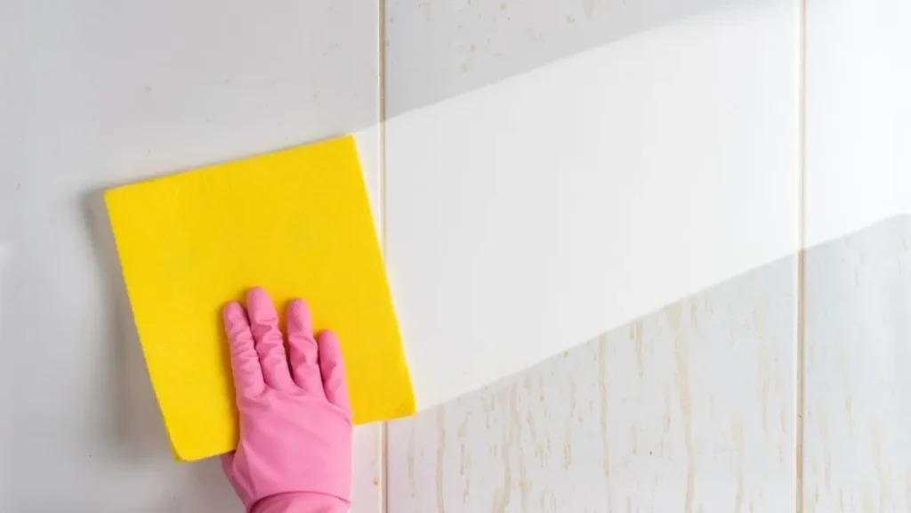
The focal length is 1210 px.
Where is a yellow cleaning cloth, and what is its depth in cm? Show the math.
Location: (244, 252)
Edges: (126, 282), (383, 277)
Size in the image = √((383 − 126)² + (282 − 277)²) = 257 px
Actual size ≈ 20.0 cm
Depth = focal length × actual size ÷ size in the image = 1210 × 20.0 ÷ 257 = 94.2 cm
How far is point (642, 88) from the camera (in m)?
0.974
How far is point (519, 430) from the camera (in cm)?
97.5
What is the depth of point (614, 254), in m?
0.976
